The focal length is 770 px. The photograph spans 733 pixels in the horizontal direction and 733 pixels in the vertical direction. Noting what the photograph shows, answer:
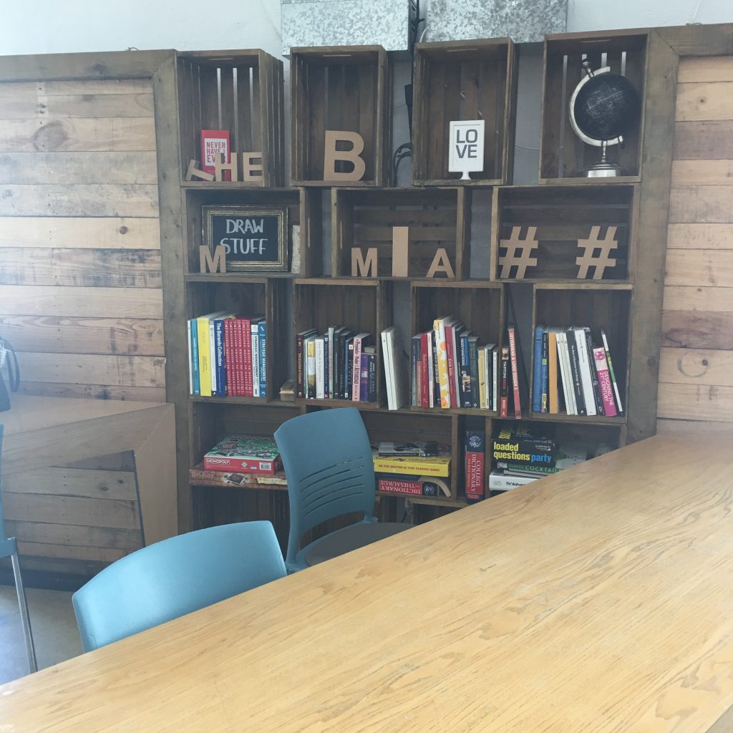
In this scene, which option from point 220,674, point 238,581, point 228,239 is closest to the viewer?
point 220,674

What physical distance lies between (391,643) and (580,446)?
193 cm

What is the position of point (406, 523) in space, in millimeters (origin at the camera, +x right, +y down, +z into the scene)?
(142, 550, 2709)

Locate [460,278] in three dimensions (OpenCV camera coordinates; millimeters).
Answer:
(340, -320, 2799)

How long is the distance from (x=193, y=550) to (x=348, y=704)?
429 millimetres

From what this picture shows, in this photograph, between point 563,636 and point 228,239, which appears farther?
point 228,239

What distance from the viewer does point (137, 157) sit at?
9.64 ft

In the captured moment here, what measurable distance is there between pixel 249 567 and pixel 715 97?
2118 millimetres

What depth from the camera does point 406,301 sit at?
3111mm

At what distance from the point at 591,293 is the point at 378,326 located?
2.65 ft

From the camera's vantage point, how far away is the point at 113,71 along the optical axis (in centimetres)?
288

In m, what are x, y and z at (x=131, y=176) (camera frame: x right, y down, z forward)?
(-0.90, -0.73, 2.95)

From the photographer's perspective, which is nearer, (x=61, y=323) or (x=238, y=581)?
(x=238, y=581)

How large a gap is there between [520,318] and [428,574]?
1.71m

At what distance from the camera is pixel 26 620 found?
8.10 feet

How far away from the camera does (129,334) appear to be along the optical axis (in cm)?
304

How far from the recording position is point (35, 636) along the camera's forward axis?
9.29 ft

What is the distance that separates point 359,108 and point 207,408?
134 centimetres

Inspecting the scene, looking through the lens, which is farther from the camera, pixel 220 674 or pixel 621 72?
pixel 621 72

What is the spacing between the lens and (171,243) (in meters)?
2.94

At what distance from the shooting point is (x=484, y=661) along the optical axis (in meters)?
1.18

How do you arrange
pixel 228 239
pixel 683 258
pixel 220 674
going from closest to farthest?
pixel 220 674 → pixel 683 258 → pixel 228 239

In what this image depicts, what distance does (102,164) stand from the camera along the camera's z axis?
297 cm
